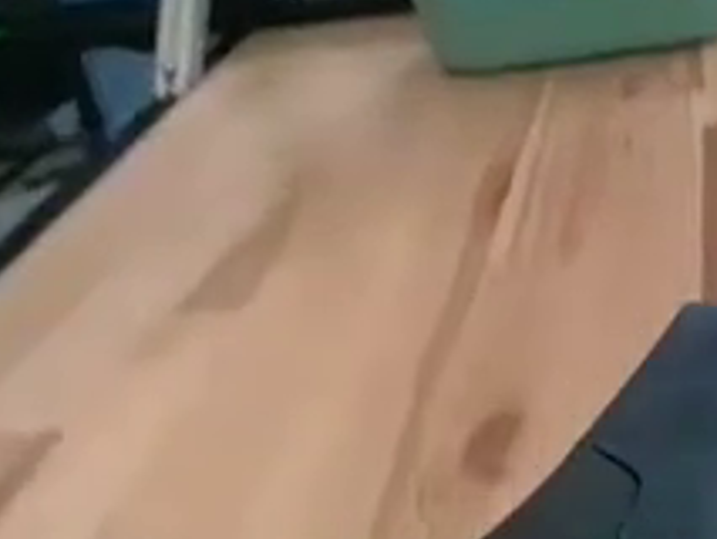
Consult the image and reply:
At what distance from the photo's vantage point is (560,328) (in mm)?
392

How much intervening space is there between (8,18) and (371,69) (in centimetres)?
32.8

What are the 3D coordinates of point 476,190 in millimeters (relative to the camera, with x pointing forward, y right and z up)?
(500, 54, 36)

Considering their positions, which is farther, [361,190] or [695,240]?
[361,190]

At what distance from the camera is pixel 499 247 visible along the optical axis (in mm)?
450

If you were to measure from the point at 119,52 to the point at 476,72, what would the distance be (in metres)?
0.31

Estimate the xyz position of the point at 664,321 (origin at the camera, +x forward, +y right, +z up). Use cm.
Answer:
(37.7, 10.7, -1.9)

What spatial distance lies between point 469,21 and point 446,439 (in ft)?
0.99

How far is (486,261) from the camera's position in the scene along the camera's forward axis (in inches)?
17.52

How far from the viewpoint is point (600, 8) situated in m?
0.57

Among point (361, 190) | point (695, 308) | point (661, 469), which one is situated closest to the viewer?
point (661, 469)

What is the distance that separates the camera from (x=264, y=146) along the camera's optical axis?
0.60m

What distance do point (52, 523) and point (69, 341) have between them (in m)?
0.11

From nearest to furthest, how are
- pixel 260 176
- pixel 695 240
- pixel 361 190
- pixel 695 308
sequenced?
pixel 695 308, pixel 695 240, pixel 361 190, pixel 260 176

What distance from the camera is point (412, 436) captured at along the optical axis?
36.5cm

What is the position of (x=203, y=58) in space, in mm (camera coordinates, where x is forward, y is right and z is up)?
(742, -95, 136)

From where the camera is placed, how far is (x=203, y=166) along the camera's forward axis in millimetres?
598

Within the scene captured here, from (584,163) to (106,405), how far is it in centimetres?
22.1

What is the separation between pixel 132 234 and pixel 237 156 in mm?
75

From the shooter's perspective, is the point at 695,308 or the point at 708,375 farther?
the point at 695,308

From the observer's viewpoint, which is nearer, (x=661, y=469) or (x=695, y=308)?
(x=661, y=469)

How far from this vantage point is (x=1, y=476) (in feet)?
1.34

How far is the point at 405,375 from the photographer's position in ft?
1.29
